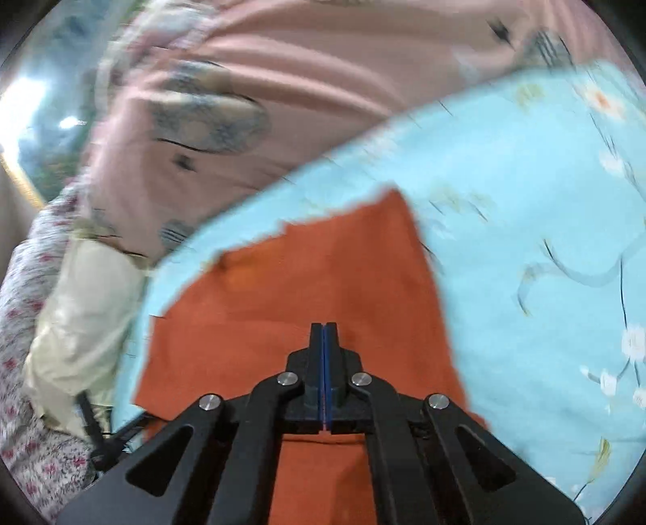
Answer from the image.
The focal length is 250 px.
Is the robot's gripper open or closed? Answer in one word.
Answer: Closed
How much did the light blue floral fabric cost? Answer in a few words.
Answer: Can't tell from the photo
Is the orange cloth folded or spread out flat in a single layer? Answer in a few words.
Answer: It is folded
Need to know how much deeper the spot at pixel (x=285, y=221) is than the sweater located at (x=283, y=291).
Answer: approx. 0.075m
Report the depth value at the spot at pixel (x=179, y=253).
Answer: approx. 0.515m
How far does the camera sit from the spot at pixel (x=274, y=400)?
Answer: approx. 0.066m
